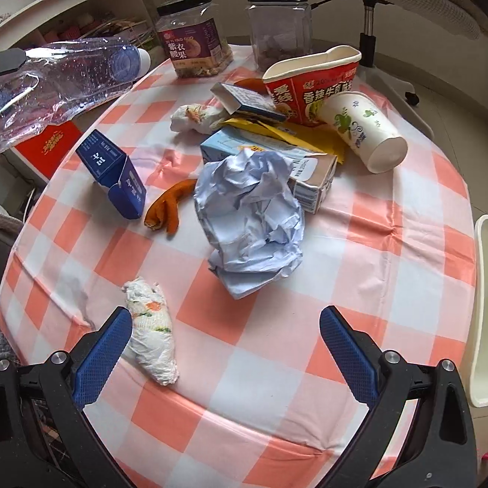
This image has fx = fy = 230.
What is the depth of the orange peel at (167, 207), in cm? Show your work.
Actual size ≈ 5.2 cm
Edge pixels: (158, 230), (178, 182)
Apparent size = sqrt((178 - 158)^2 + (230 - 182)^2) = 52 px
Depth = focal length * actual size / apparent size = 230 * 5.2 / 52 = 23.0 cm
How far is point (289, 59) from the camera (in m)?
0.170
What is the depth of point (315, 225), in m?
0.191
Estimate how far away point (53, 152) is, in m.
0.699
